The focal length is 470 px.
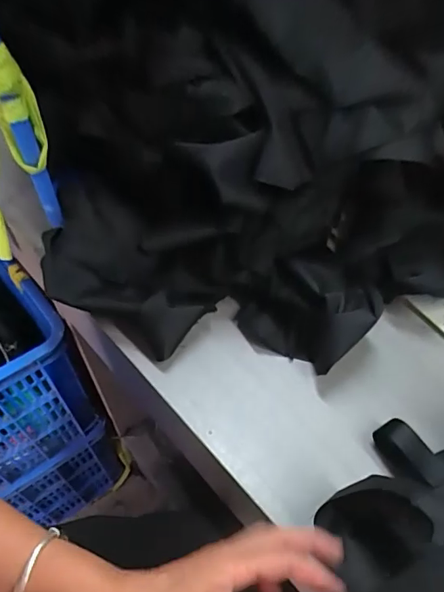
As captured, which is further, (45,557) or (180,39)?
(180,39)

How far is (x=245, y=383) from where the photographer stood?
49.4 cm

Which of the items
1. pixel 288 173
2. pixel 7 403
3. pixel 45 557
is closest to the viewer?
pixel 45 557

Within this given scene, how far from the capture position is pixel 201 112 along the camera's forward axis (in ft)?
1.60

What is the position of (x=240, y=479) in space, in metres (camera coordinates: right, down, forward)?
(0.018, 0.184, 0.422)

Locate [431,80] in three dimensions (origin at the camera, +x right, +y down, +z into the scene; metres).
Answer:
(0.213, -0.198, 0.536)

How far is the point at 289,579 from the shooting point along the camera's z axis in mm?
275

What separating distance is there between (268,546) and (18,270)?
2.024ft

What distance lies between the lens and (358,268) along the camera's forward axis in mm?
537

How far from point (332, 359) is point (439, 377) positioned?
124 millimetres

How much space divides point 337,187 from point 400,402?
0.23 m

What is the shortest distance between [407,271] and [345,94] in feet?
0.60

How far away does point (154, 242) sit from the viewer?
48.6 cm

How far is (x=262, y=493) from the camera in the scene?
415 millimetres

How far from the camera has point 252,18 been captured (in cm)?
51.7

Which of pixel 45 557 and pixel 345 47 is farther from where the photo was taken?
pixel 345 47

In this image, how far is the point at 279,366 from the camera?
0.51 metres

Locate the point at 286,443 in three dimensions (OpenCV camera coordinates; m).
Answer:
(0.066, 0.156, 0.446)

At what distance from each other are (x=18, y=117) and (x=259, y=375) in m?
0.34

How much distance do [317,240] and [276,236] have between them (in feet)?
0.26

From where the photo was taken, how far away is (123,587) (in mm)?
276

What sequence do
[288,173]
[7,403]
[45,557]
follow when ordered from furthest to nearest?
1. [7,403]
2. [288,173]
3. [45,557]
